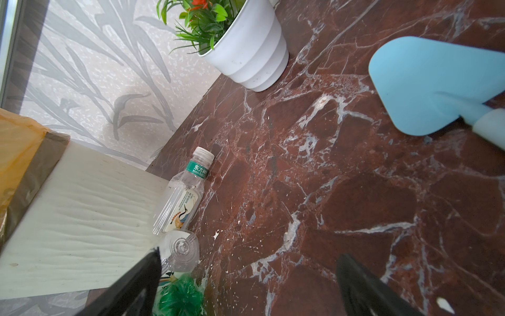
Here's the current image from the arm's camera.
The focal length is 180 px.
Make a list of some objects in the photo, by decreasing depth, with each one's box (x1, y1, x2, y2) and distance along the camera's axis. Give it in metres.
- clear plastic bottle: [153, 147, 214, 235], 0.306 m
- clear plastic bottle: [157, 229, 199, 275], 0.269 m
- white plant pot: [199, 0, 289, 92], 0.256 m
- green plant: [156, 0, 245, 53], 0.239 m

